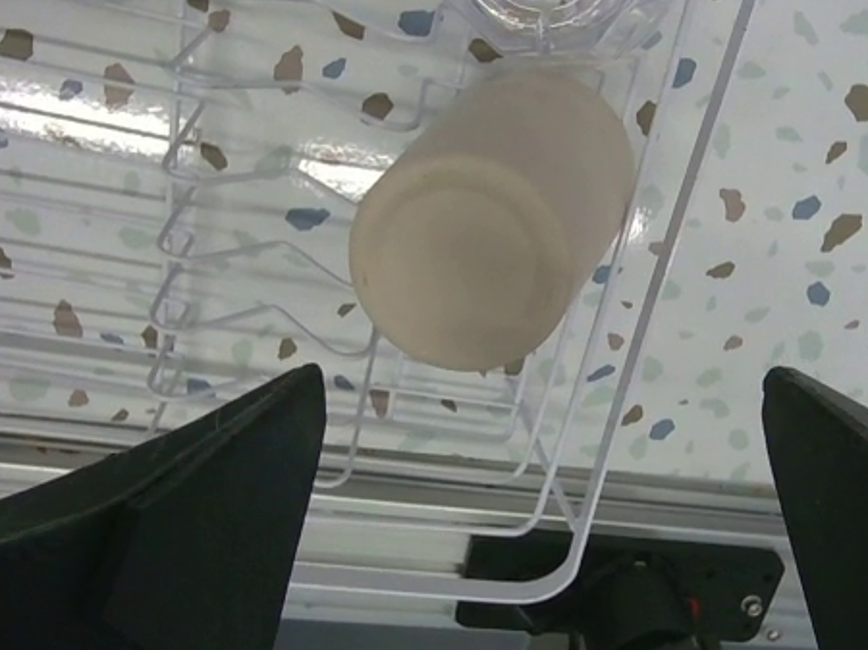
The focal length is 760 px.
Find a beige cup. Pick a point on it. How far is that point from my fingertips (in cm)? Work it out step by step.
Where the fingertips would meet: at (542, 386), depth ~ 14.9 cm
Beige cup: at (481, 236), depth ~ 19.3 cm
Forward = object depth - fingertip depth = 19.3 - 14.9 = 4.4 cm
Right of the fingertips ~ -1.6 cm
Down from the fingertips ~ -3.3 cm
Total distance = sqrt(forward**2 + right**2 + down**2) = sqrt(4.4**2 + (-1.6)**2 + (-3.3)**2) = 5.7 cm
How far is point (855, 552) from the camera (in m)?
0.105
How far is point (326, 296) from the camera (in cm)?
37.1
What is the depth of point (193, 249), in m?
0.352
